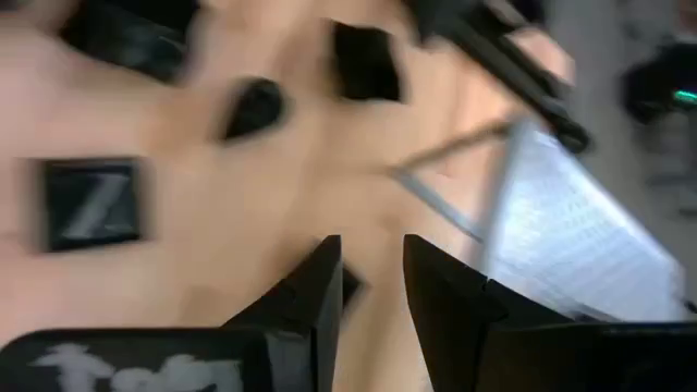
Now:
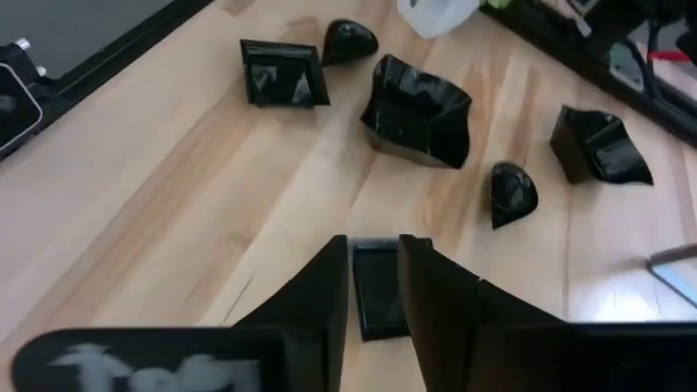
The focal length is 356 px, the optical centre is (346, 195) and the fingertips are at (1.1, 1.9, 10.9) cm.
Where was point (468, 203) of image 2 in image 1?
[198, 117]
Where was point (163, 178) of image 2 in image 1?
out of view
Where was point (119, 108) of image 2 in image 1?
out of view
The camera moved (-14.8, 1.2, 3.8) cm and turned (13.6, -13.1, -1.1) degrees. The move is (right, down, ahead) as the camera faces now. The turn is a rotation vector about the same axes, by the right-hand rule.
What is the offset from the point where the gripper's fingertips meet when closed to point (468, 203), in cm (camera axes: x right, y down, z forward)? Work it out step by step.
Match in image 1: (198, 117)
Lens distortion: small
With the camera's turn undone = (198, 117) rotated by (-13.6, 13.1, 1.1) degrees = (290, 203)
Parallax in x = 290 − 468 = -178 px
Pixels from centre = 290 − 346 = -56 px
Depth = (focal length × move right − pixels from centre × move ahead) / parallax = (356 × (-14.8) − (-56) × 3.8) / (-178) = (-5268.8 − (-212.8)) / (-178) = -5056 / (-178) = 28.4 cm
Right of the camera = (x − centre x) × depth / focal length = (468 − 346) × 28.4 / 356 = 9.7 cm
Down from the camera = (y − centre y) × depth / focal length = (203 − 195) × 28.4 / 356 = 0.6 cm
Offset = (right, down, depth) − fingertips = (9.7, 0.6, 28.4) − (1.1, 1.9, 10.9) = (8.6, -1.3, 17.5) cm
Between the fingers? no
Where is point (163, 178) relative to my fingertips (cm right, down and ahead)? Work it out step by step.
Match in image 1: out of view, so can't triangulate
Depth by eye ≈ 22.5 cm
Right of the camera = (x − centre x) × depth / focal length = (163 − 346) × 22.5 / 356 = -11.6 cm
Down from the camera = (y − centre y) × depth / focal length = (178 − 195) × 22.5 / 356 = -1.1 cm
Offset = (right, down, depth) − fingertips = (-11.6, -1.1, 22.5) − (1.1, 1.9, 10.9) = (-12.7, -3.0, 11.6) cm
Between the fingers? no
